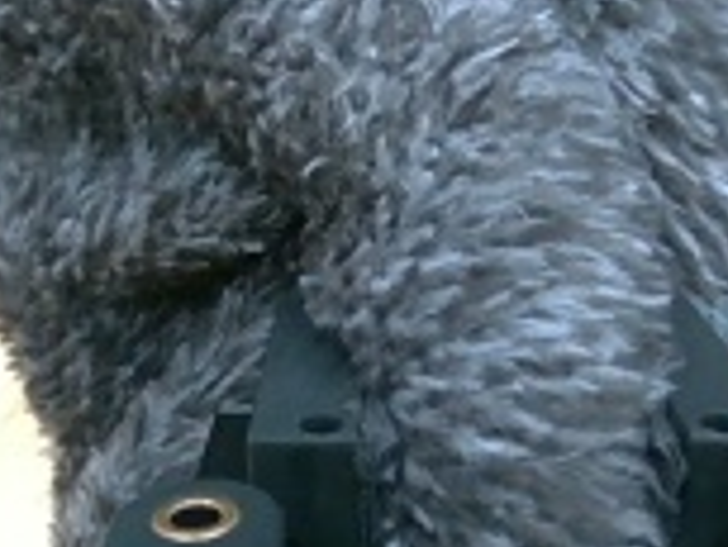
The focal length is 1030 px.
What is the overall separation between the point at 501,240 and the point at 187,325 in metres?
0.046

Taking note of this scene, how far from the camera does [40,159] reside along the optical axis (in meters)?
0.119

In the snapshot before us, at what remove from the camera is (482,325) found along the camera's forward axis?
0.280 feet

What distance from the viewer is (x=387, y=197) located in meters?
0.092

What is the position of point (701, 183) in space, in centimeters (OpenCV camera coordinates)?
(3.4, -0.9, 10.4)

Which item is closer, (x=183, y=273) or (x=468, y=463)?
(x=468, y=463)

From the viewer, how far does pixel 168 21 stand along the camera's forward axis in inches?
4.03

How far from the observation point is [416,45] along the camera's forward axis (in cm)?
9.5

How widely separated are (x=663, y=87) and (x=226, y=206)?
4.5 cm

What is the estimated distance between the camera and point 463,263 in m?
0.088

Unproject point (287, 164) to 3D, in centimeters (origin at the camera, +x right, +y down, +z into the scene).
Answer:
(-0.7, -1.0, 9.8)

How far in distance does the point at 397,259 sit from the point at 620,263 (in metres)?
0.019

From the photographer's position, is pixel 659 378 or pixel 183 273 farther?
pixel 183 273

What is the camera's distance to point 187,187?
0.108 metres

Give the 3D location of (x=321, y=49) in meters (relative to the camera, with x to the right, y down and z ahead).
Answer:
(-0.004, -0.020, 0.096)

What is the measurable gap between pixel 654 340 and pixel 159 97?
0.179 ft

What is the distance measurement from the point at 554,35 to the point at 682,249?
2.8 centimetres

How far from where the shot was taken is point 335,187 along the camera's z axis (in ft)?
0.312

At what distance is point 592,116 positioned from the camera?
0.092 metres
